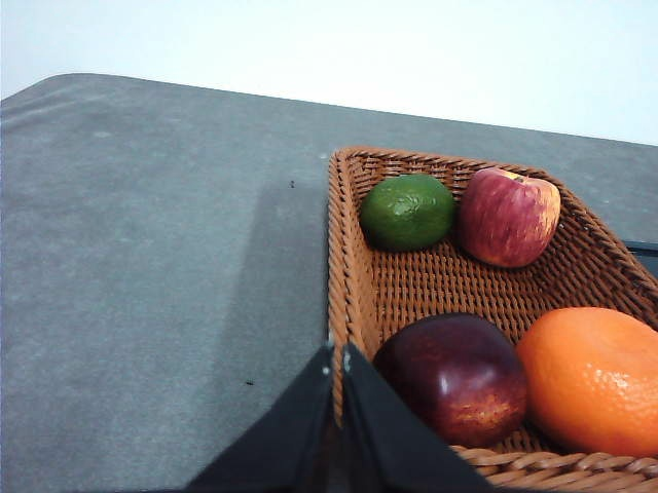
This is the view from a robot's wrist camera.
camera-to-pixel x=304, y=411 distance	9.0 centimeters
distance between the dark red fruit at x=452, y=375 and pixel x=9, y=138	50.6 centimeters
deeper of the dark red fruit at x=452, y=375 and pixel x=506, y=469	The dark red fruit at x=452, y=375
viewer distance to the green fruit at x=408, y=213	33.4 centimeters
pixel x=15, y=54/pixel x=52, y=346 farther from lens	Pixel x=15, y=54
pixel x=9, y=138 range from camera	47.7 centimeters
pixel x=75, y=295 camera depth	29.7 centimeters
